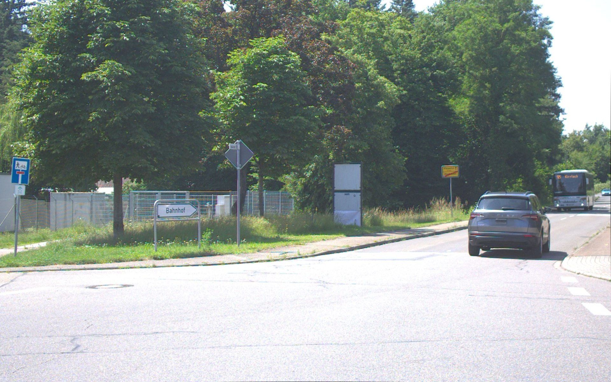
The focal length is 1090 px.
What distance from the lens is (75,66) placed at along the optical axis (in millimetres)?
32918

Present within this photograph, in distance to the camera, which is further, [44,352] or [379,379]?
[44,352]

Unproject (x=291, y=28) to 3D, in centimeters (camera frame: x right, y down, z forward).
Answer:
(-50, -643, 4450)

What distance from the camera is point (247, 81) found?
38.1m

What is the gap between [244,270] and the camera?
21.1m

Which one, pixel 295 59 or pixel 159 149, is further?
pixel 295 59

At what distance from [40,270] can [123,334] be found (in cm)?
1090

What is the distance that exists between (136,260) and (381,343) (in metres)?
14.5

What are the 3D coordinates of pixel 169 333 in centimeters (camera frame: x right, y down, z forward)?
(-140, 151, 1135)

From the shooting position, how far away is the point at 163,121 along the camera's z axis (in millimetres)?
35972

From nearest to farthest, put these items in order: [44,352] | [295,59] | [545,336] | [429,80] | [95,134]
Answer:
[44,352]
[545,336]
[95,134]
[295,59]
[429,80]

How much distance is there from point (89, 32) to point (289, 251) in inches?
416

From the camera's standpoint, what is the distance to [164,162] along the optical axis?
33832mm

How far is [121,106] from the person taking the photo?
105 feet

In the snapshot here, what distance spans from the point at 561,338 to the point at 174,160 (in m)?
24.2

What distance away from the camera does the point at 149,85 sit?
109 ft

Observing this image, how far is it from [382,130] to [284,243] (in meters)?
28.1

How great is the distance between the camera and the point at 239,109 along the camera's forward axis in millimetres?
37592

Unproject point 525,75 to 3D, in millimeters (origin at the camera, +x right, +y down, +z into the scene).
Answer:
(16152, -8044, 79428)

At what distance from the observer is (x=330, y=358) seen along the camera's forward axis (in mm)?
9629

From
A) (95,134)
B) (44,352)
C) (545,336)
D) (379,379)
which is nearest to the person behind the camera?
(379,379)

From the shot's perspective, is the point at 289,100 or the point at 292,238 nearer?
the point at 292,238

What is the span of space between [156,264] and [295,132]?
51.3ft
